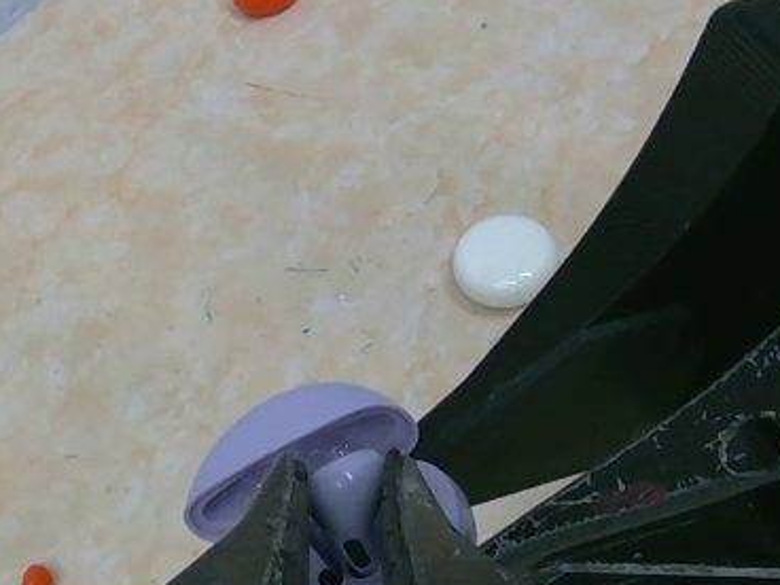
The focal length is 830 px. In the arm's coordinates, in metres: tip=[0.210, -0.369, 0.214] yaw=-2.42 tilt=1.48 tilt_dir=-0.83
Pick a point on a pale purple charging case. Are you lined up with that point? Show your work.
Pale purple charging case: at (314, 422)
Where the gripper would land if it went straight down: (351, 478)
Offset right in the image ≈ -0.005 m
Offset up in the image ≈ 0.007 m
Image right, in the arm's axes = (cos(yaw), sin(yaw)) = (cos(-2.42), sin(-2.42)) = (-0.751, -0.661)
Image up, in the arm's axes = (-sin(yaw), cos(yaw)) = (0.661, -0.751)
Move = offset right × image right + offset up × image up = -0.005 × (-0.751, -0.661) + 0.007 × (0.661, -0.751) = (0.008, -0.002) m
Target = tip + move = (0.210, -0.369) + (0.008, -0.002) = (0.218, -0.371) m
Distance to move = √(0.008² + (-0.002)²) = 0.008 m
Lined up (within 0.02 m)? 0.008 < 0.02, so yes
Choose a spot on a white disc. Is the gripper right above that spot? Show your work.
White disc: at (507, 255)
Where the gripper would land if it went straight down: (351, 478)
Offset right in the image ≈ 0.033 m
Offset up in the image ≈ 0.198 m
Image right, in the arm's axes = (cos(yaw), sin(yaw)) = (cos(-2.42), sin(-2.42)) = (-0.751, -0.661)
Image up, in the arm's axes = (-sin(yaw), cos(yaw)) = (0.661, -0.751)
Move = offset right × image right + offset up × image up = 0.033 × (-0.751, -0.661) + 0.198 × (0.661, -0.751) = (0.106, -0.171) m
Target = tip + move = (0.210, -0.369) + (0.106, -0.171) = (0.316, -0.540) m
Distance to move = √(0.106² + (-0.171)²) = 0.201 m
Lined up (within 0.02 m)? 0.201 ≥ 0.02, so no
